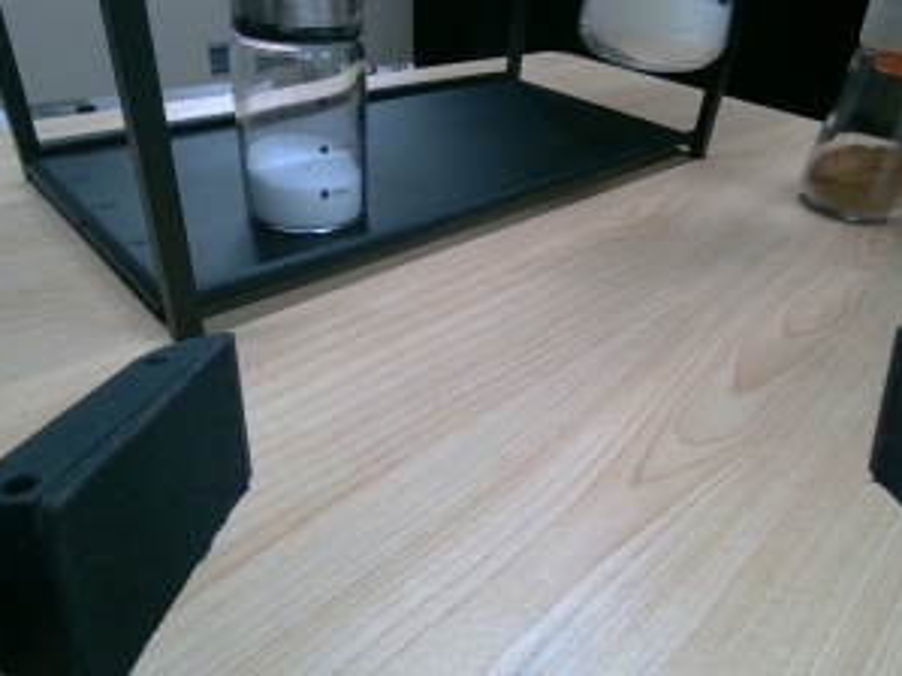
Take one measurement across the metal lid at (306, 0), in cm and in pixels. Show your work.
Physical span ≈ 5.6 cm
Edges: (230, 0), (360, 0)
Span in pixels = 360 - 230 = 130 px
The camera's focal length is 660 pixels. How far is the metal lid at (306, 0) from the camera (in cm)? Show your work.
Distance from the camera = focal length · physical span / span in pixels = 660 · 5.6 / 130 = 28.4 cm
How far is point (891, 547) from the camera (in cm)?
21.1
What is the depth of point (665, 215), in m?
0.425
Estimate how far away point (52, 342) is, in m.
0.262
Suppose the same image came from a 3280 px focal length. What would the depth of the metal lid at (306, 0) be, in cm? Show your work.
Distance from the camera = focal length · physical span / span in pixels = 3280 · 5.6 / 130 = 141.3 cm
